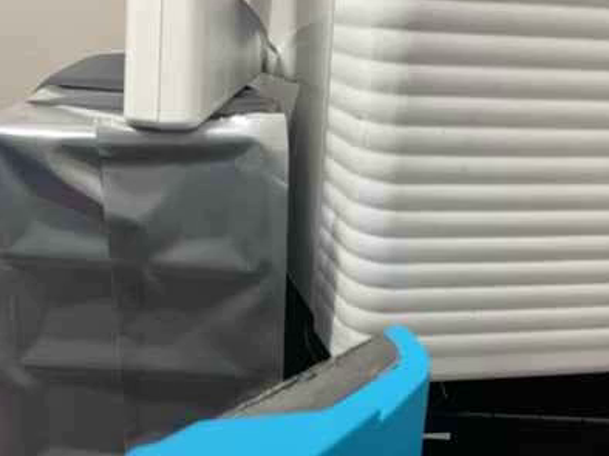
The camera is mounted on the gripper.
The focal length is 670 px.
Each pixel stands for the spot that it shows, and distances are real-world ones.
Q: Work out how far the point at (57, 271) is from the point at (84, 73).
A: 3 in
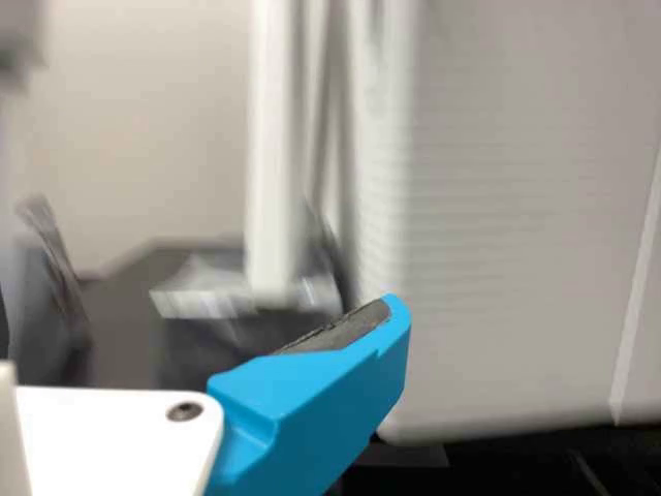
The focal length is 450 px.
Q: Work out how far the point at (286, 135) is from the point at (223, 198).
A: 24 in
